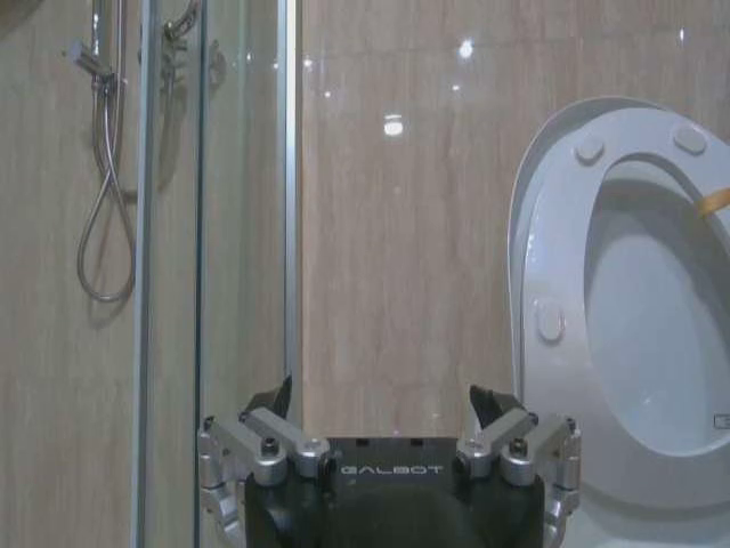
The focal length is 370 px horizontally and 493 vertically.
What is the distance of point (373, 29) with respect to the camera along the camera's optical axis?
2.944ft

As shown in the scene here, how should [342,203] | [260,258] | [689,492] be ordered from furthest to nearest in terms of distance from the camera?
[342,203]
[260,258]
[689,492]

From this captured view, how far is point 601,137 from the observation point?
0.524m

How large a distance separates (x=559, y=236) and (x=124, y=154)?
0.943 m

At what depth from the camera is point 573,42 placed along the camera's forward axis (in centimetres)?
83.5

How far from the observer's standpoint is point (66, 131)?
3.022ft

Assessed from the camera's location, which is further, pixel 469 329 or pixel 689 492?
pixel 469 329

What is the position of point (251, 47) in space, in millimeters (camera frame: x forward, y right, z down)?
(717, -220, -339)

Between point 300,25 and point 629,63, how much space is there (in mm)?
763

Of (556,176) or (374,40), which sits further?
(374,40)

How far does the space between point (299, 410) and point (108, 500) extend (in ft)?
1.508

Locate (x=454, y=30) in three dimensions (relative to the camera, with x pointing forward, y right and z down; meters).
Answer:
(0.881, 0.218, -0.449)

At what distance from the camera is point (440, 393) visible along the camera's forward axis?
78.8 centimetres

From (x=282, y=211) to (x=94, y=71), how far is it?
49.3 centimetres

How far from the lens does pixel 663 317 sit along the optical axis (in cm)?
53.1

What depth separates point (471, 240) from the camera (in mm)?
820

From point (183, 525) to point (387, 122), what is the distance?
0.720 metres

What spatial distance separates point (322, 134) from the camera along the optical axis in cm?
88.6

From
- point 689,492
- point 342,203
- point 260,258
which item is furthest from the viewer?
point 342,203

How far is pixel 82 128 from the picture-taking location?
3.008ft

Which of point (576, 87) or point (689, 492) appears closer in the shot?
point (689, 492)

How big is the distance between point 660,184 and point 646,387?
22.5 cm

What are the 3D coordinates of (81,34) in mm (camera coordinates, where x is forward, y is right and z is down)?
(944, -724, -470)
